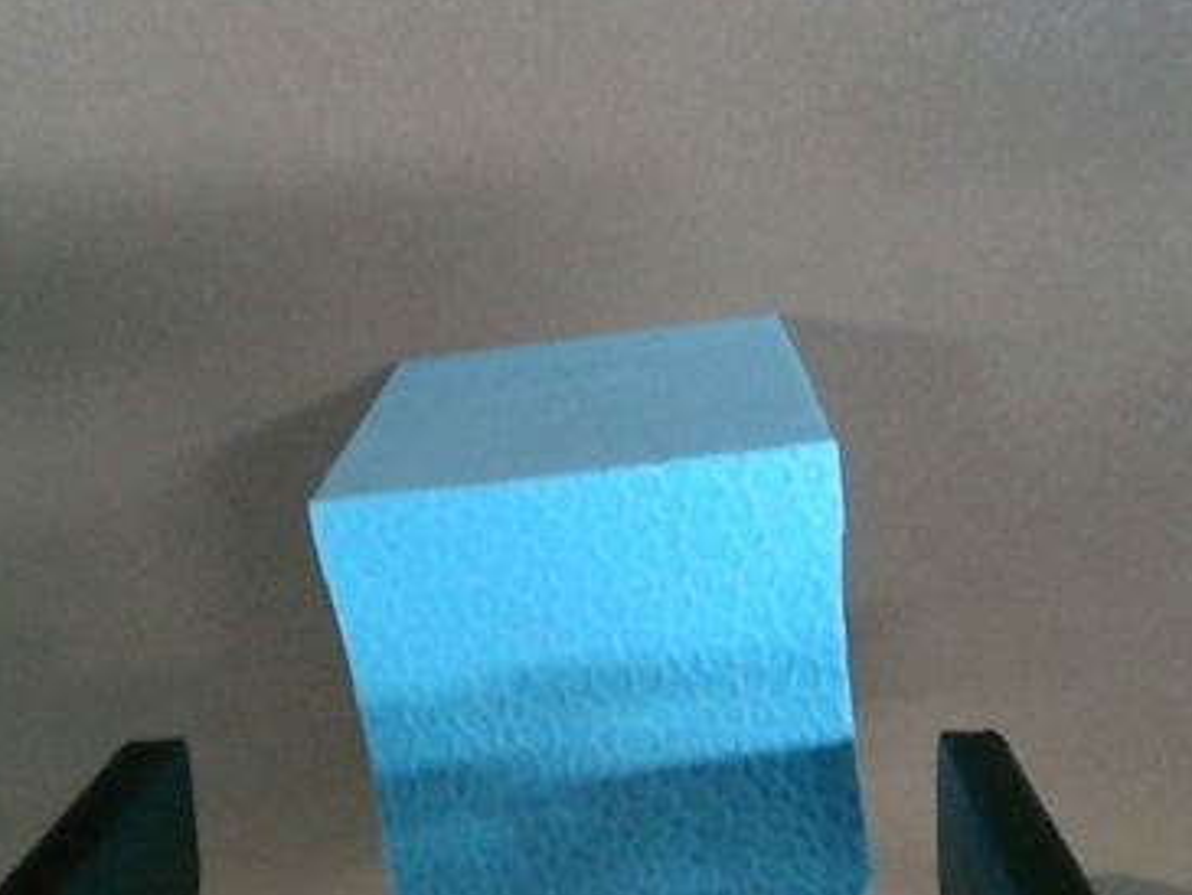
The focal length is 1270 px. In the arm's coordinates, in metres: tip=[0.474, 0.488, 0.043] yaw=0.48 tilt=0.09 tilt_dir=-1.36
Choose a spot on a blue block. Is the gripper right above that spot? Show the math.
Blue block: at (592, 638)
Where the gripper would land: (568, 759)
Gap right in the picture ≈ 0.005 m
Gap up in the picture ≈ 0.028 m
Picture right, in the arm's axes = (cos(yaw), sin(yaw)) = (cos(0.48), sin(0.48)) = (0.887, 0.462)
Picture up, in the arm's axes = (-sin(yaw), cos(yaw)) = (-0.462, 0.887)
Move = gap right × picture right + gap up × picture up = 0.005 × (0.887, 0.462) + 0.028 × (-0.462, 0.887) = (-0.009, 0.027) m
New position = tip + move = (0.474, 0.488) + (-0.009, 0.027) = (0.465, 0.515) m
Distance to move = √((-0.009)² + 0.027²) = 0.028 m
Lined up (within 0.02 m)? 0.028 ≥ 0.02, so no
